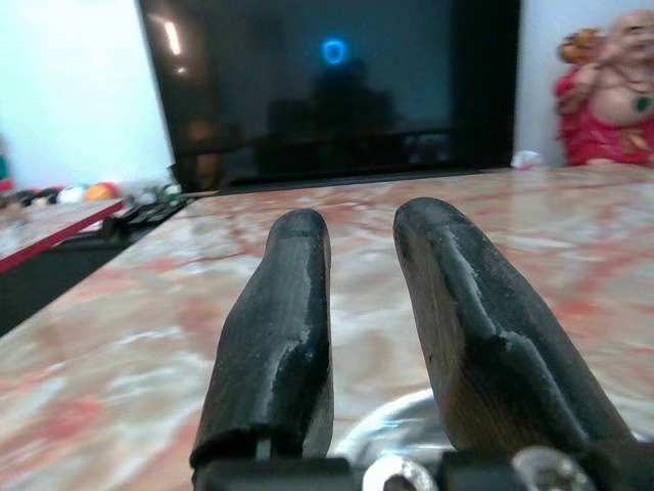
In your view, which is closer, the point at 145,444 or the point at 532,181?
the point at 145,444

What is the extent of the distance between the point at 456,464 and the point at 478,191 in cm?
77.2

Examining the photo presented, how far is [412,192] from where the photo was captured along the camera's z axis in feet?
2.566

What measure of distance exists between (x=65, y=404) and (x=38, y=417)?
0.058 ft

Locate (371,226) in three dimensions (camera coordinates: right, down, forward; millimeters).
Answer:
(66, -21, 613)

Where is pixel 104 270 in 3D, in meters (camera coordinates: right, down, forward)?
(-0.310, 0.042, 0.575)

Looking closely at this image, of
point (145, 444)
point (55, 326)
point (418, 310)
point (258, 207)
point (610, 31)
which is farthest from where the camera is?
point (610, 31)

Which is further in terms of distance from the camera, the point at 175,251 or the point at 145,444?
the point at 175,251

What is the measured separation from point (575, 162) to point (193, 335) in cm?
122.9

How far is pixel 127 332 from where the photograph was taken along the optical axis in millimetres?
403

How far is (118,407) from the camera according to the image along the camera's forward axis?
0.302m

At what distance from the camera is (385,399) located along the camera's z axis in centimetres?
27.3

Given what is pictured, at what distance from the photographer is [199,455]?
0.062 m

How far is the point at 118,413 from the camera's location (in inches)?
11.64

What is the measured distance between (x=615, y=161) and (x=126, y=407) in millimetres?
1294

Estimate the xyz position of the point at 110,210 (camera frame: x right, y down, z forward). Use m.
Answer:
(-0.477, -0.067, 0.912)

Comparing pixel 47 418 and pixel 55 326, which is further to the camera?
pixel 55 326

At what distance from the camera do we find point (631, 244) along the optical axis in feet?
1.516

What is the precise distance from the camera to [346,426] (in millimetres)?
252

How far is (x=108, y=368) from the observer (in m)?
0.351

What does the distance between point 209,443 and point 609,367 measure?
31.3 centimetres

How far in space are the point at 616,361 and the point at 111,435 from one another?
1.152 ft

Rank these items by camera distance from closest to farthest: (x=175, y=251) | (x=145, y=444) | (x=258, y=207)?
(x=145, y=444), (x=175, y=251), (x=258, y=207)
